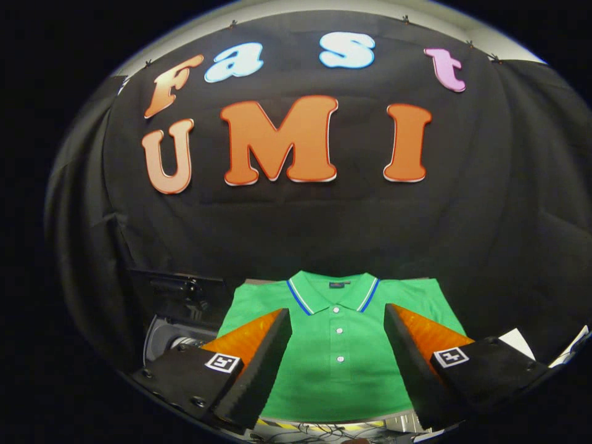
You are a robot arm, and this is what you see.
the surface at (263, 309)-to-surface at (436, 105) depth gap:
104 mm
the black cloth wall at (491, 216) distance from lens:
554 mm
depth to the surface at (489, 143):
430 mm
the surface at (428, 192) camera depth:
566 mm
the surface at (286, 161) camera distance:
572 mm
